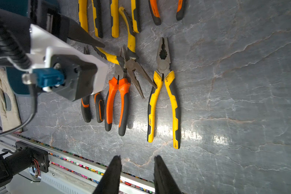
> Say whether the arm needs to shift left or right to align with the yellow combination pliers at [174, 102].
right
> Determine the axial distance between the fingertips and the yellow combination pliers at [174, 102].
11.5 centimetres
